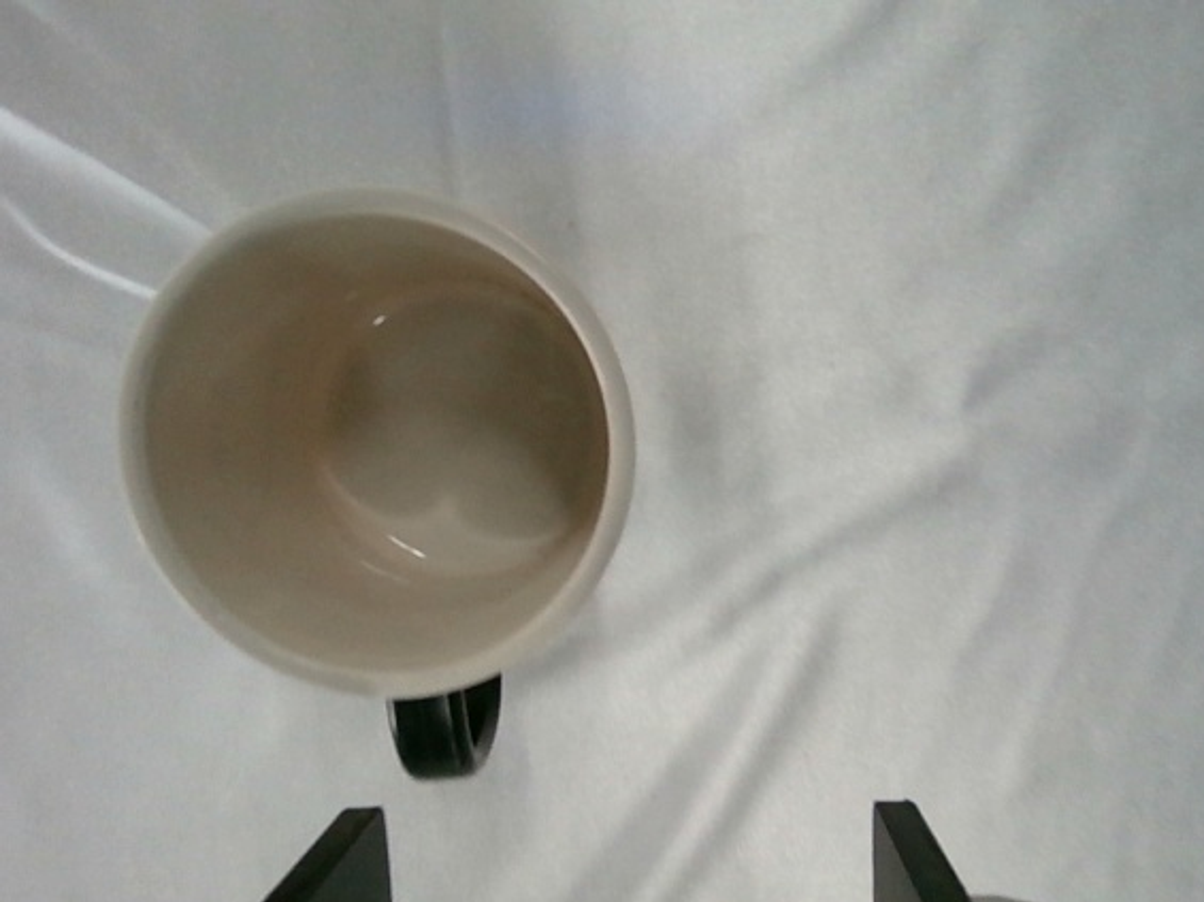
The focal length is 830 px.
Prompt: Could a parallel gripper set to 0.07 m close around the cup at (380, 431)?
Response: no

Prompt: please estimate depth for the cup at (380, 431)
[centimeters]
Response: 22.0 cm

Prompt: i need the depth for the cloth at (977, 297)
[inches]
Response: 9.5 in

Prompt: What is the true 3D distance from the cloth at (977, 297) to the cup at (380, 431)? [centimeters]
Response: 17.3 cm

